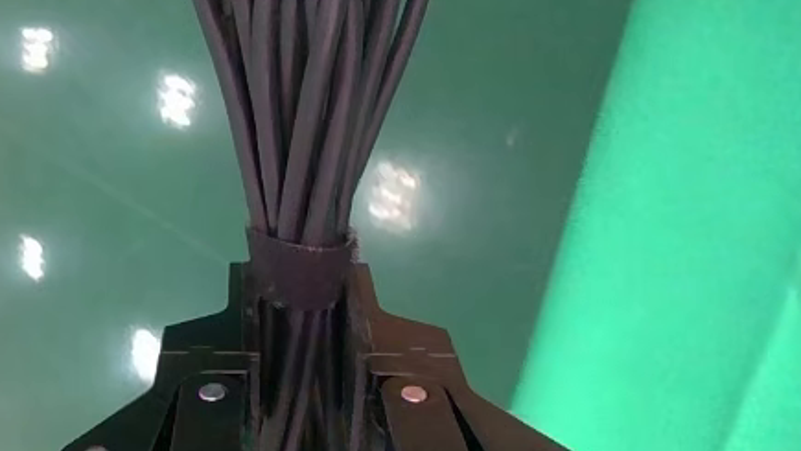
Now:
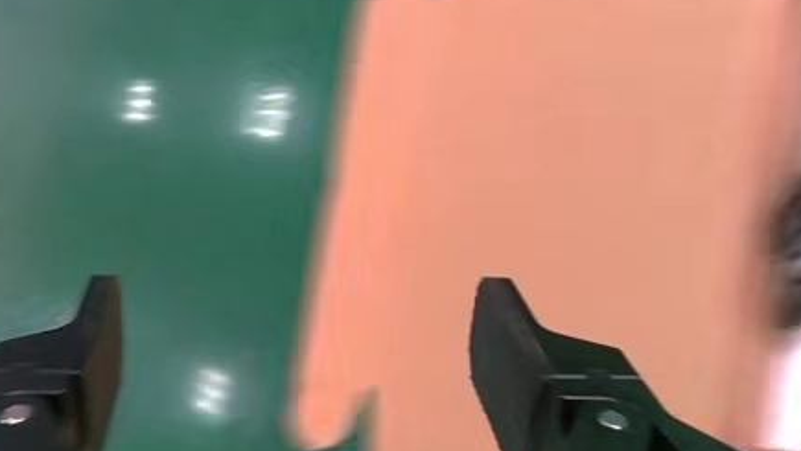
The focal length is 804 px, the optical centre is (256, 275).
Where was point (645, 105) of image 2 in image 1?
out of view
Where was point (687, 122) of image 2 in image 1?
out of view
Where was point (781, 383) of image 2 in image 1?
out of view
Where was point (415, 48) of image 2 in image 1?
out of view
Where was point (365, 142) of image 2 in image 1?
out of view
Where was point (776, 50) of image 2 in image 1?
out of view
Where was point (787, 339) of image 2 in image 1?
out of view
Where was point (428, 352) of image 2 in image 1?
out of view
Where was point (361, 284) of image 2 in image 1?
out of view
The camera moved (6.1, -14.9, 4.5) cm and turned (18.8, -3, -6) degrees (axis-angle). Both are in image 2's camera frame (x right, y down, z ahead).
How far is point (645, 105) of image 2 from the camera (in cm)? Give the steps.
Same point in image 1: out of view, so can't triangulate
Depth ≈ 36.1 cm
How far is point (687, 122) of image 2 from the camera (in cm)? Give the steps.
Same point in image 1: out of view, so can't triangulate
Depth ≈ 34.2 cm
